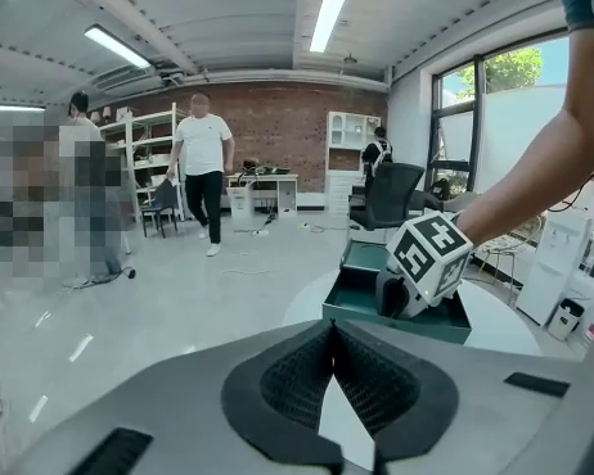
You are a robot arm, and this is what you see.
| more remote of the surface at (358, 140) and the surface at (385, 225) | the surface at (358, 140) |
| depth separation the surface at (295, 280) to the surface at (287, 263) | 37 centimetres |
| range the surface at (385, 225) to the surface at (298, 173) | 351 centimetres |
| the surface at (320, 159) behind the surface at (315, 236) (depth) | 155 centimetres |
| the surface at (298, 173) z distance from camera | 518 centimetres |
